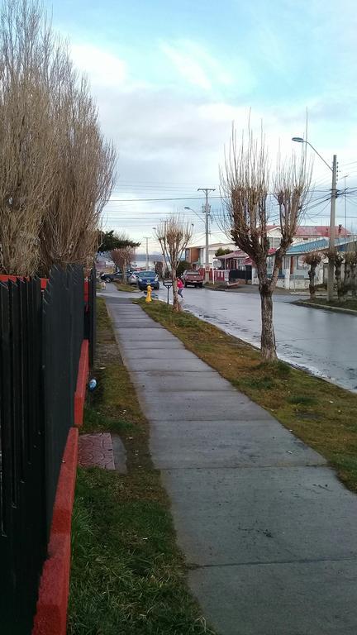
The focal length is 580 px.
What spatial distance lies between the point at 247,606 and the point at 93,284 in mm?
9612

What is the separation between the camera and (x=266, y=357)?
1049cm

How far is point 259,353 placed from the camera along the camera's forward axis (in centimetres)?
1306

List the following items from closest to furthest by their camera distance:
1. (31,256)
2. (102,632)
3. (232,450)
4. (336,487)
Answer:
(102,632) < (336,487) < (232,450) < (31,256)

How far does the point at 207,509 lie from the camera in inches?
167

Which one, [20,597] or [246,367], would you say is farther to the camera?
[246,367]

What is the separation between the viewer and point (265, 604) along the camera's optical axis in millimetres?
3086

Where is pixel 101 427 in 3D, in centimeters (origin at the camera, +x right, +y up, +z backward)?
(-84, -120, -635)

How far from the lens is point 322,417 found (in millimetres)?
7191

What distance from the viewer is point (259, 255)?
399 inches

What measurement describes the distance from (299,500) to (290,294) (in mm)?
42045

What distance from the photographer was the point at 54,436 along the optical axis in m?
3.32

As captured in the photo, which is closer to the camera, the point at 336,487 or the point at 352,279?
the point at 336,487

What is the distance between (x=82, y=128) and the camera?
41.8ft

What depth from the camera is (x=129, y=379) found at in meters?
9.22

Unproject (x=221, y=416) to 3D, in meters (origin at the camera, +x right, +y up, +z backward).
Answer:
(0.51, -1.18, -6.98)

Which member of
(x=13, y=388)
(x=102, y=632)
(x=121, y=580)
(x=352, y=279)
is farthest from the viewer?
(x=352, y=279)

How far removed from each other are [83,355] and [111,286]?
157 feet

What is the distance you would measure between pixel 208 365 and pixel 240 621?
776cm

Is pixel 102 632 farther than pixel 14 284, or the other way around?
pixel 102 632

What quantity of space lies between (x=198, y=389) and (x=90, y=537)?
4972 millimetres

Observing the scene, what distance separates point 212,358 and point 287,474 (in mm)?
6663

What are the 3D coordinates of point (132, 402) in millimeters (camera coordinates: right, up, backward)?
(-599, -1107, -7613)
